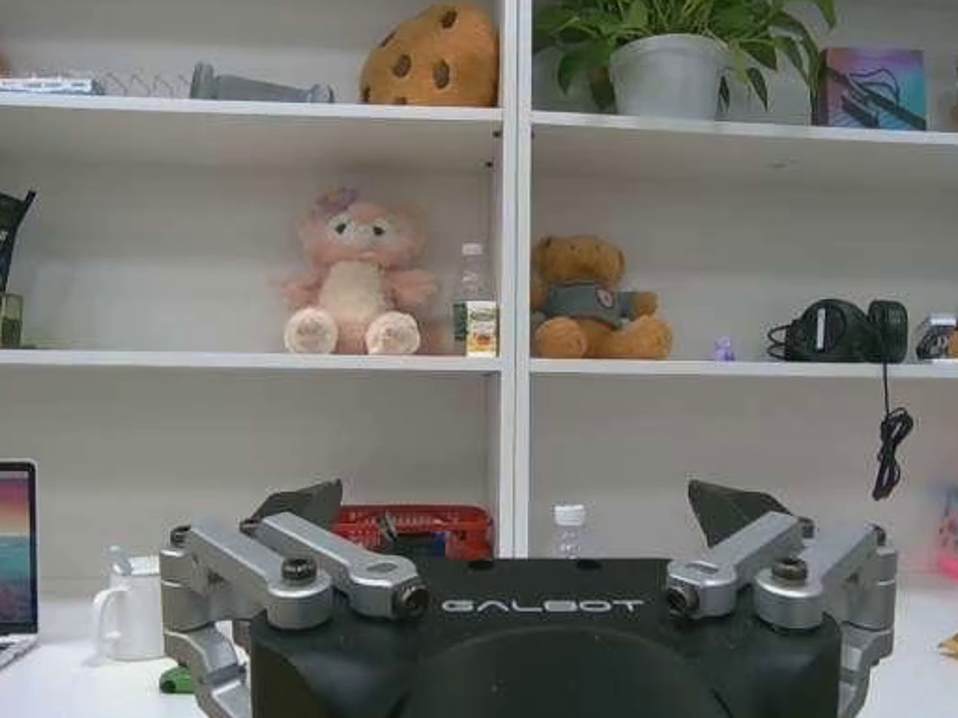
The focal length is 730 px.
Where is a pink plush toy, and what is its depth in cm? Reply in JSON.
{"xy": [354, 301], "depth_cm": 107.3}
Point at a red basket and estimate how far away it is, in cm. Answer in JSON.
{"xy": [466, 526], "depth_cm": 102.0}
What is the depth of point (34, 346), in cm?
116.0
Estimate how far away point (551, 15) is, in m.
1.12
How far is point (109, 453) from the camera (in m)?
1.15
